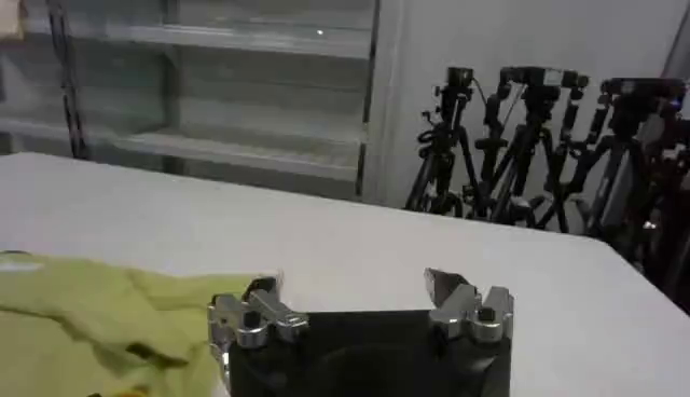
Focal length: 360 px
Which object, the T-shirt @ 98,318 or the spot at pixel 133,247, has more distance to the camera?
spot at pixel 133,247

Which object has the greater depth, the spot at pixel 315,141 or the spot at pixel 496,95?
spot at pixel 315,141

Which sits closer to the camera, the spot at pixel 21,53 or the spot at pixel 544,117, in this frame?
spot at pixel 544,117

From where this photo was taken, how far away is the spot at pixel 96,32 in cm? Digits only.
115.4

Guess how far the spot at pixel 654,83 is from the lens. [cm] Digits only.
99.5

how far the spot at pixel 21,53 from the T-shirt @ 98,318
[cm] Digits only.
199.6

